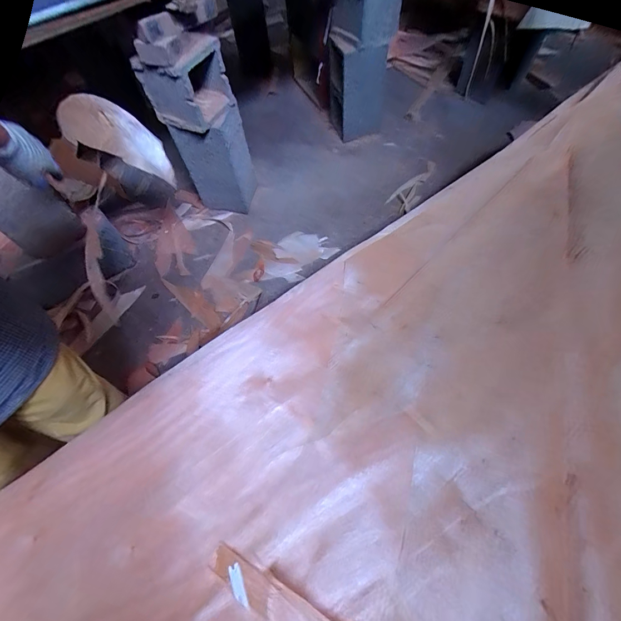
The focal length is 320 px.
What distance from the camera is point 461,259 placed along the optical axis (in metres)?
0.673

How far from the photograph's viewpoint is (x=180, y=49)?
0.899 metres

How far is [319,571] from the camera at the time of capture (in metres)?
0.406

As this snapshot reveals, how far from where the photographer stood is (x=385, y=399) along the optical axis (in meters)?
0.504

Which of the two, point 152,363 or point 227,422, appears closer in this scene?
point 227,422

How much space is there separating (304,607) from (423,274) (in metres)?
0.546

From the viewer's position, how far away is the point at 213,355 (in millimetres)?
574

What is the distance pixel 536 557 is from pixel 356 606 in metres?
0.227

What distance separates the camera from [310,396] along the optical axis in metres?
0.519

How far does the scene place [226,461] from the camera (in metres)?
0.481

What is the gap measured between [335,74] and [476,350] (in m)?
1.383

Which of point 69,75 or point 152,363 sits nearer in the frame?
point 152,363

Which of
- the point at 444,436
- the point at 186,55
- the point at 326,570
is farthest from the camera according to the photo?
the point at 186,55

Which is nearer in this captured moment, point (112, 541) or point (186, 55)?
point (112, 541)

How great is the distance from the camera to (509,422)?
0.474 meters

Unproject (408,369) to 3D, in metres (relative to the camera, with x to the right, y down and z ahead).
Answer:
(0.159, 0.096, 0.527)

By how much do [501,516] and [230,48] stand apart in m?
2.776

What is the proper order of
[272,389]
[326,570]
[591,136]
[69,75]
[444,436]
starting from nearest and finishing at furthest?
[326,570] < [444,436] < [272,389] < [591,136] < [69,75]

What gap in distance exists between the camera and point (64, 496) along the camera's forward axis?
47.6cm

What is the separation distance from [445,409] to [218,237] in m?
1.157

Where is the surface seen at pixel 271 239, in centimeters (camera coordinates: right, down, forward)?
(-16.0, -29.0, 132.3)

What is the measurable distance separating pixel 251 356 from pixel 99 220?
1022mm

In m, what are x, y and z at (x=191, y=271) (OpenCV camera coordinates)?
(-0.471, -0.156, 1.286)
